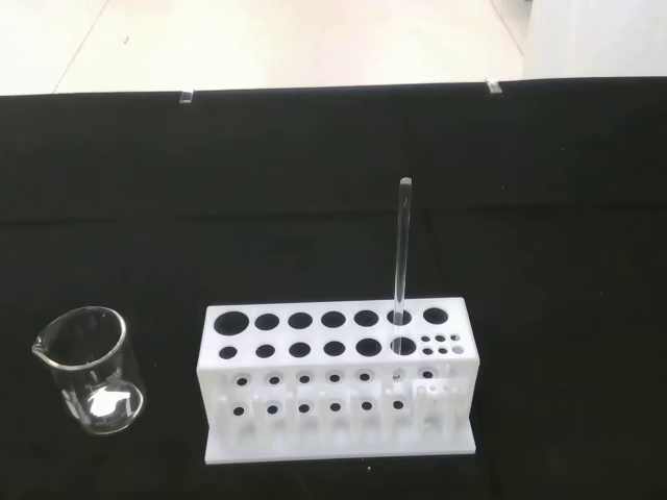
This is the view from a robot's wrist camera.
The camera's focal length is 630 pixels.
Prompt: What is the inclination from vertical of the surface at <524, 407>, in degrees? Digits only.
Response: 90

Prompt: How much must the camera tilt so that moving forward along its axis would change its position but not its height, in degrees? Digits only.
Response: 41

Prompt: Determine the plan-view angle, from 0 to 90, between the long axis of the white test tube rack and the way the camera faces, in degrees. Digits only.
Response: 89

